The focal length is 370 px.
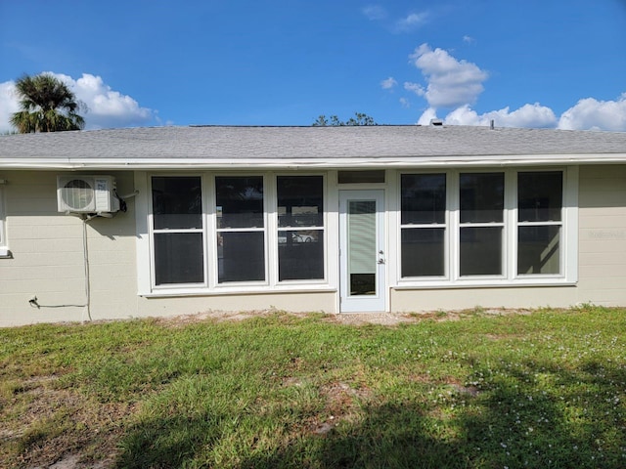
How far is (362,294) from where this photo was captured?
6.42 metres

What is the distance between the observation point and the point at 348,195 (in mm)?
6309

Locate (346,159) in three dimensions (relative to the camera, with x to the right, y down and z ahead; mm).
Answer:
(532, -1181, 5852)

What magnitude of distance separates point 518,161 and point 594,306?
2.90 meters

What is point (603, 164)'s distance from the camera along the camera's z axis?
6168 mm

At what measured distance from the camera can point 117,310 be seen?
618cm

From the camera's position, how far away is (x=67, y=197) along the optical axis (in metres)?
5.66

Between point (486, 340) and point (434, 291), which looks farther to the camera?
point (434, 291)

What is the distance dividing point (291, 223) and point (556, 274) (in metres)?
4.67

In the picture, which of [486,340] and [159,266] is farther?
[159,266]

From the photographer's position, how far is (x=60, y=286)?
6.06 meters

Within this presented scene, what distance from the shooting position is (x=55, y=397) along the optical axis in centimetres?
352

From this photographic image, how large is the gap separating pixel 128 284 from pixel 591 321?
7.28 meters

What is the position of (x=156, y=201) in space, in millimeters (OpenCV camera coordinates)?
(-2593, -545, 6164)

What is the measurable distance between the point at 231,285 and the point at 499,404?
4350 millimetres

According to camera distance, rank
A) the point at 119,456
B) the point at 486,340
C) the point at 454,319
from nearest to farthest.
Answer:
the point at 119,456 < the point at 486,340 < the point at 454,319

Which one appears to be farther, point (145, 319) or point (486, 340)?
point (145, 319)

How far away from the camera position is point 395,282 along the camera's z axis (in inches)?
250

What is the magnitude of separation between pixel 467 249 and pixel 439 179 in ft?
4.31

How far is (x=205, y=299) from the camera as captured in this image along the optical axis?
20.6 feet

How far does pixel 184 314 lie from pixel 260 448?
4.04m

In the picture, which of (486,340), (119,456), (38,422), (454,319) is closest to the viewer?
(119,456)

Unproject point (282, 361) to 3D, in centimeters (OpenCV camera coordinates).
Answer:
(-35, 144, 420)
